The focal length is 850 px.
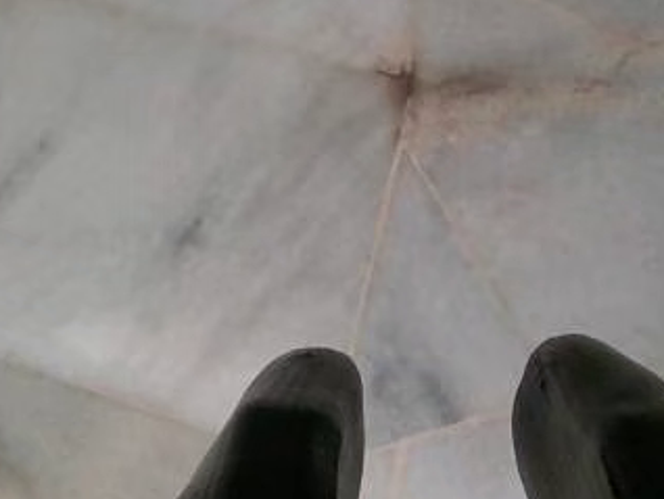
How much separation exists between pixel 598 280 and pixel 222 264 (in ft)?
1.023

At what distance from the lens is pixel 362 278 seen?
698mm

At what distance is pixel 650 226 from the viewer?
2.076 feet

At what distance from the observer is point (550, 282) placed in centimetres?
65.3

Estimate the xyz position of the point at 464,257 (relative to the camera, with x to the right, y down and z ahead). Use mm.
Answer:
(105, 7, 672)

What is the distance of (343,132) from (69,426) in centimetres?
36.9

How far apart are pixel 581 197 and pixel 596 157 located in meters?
0.032

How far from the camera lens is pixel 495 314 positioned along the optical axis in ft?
2.181

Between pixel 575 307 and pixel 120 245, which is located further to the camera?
pixel 120 245

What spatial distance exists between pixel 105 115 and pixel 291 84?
0.579ft

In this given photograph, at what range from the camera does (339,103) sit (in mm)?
705

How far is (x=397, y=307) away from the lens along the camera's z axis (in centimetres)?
68.9

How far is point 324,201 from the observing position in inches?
27.90

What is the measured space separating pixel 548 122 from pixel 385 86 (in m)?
0.132

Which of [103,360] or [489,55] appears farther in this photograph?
[103,360]

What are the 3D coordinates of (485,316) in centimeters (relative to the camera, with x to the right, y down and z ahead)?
(12.1, 5.3, 66.7)

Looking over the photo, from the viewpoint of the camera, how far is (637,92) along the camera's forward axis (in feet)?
2.090

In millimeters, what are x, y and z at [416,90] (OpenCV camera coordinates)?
(68, -125, 686)

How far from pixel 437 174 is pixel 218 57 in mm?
214

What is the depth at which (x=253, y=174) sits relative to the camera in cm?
72.9

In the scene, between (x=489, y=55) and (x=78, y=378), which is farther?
(x=78, y=378)
